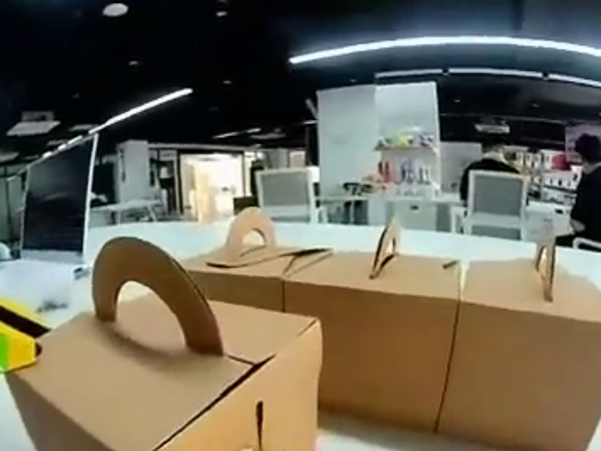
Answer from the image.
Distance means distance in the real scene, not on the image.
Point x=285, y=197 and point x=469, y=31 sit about 2.58 m from each other.
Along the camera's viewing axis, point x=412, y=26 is 3.07 m out.
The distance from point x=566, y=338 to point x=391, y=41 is 3.90 m.
